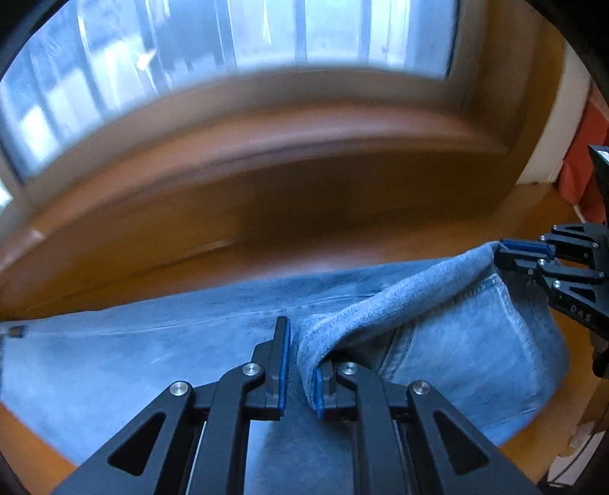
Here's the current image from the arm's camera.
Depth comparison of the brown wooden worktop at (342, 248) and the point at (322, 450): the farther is the brown wooden worktop at (342, 248).
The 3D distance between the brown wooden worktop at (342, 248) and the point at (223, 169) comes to 13 cm.
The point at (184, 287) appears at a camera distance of 21 cm.
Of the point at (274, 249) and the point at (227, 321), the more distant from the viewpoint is the point at (274, 249).
